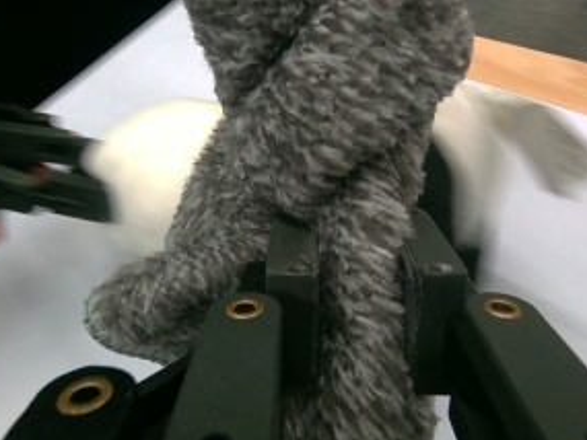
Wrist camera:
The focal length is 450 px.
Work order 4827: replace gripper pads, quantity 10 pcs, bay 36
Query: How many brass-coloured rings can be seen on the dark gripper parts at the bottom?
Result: There are three brass-coloured rings.
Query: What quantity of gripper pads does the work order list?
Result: 10 pcs
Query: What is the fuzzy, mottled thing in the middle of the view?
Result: A grey plush item
Query: I need to know: is the point located at (328, 120) over 3.2cm from the camera?
Result: Yes
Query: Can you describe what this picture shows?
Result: A close-up from a robot's wrist shows dark gripper jaws around a fuzzy grey plush item, with blurry white and black shapes on a white surface behind it.
